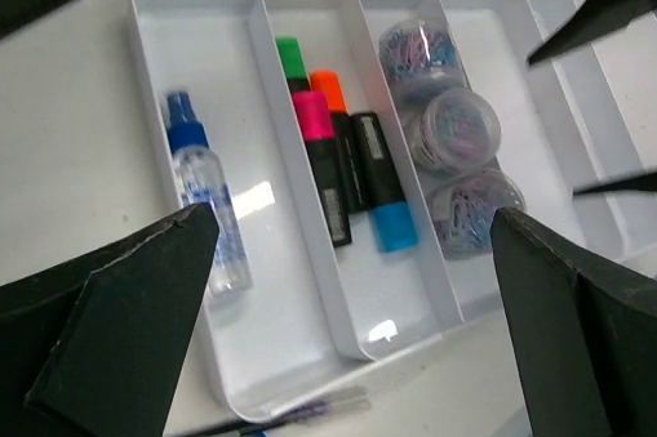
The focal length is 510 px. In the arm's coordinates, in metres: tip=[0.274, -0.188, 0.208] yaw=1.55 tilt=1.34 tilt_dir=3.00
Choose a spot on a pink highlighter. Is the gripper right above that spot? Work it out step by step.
Pink highlighter: pixel (309, 103)
Spot straight below the gripper: (223, 294)
Offset right in the image ≈ 0.036 m
Offset up in the image ≈ 0.125 m
Image right, in the arm's axes = (cos(yaw), sin(yaw)) = (cos(1.55), sin(1.55)) = (0.021, 1.000)
Image up, in the arm's axes = (-sin(yaw), cos(yaw)) = (-1.000, 0.021)
Move = offset right × image right + offset up × image up = 0.036 × (0.021, 1.000) + 0.125 × (-1.000, 0.021) = (-0.124, 0.039) m
Goal = tip + move = (0.274, -0.188) + (-0.124, 0.039) = (0.150, -0.149) m
Length of the move = √((-0.124)² + 0.039²) = 0.130 m
Lined up (within 0.02 m)? 0.130 ≥ 0.02, so no
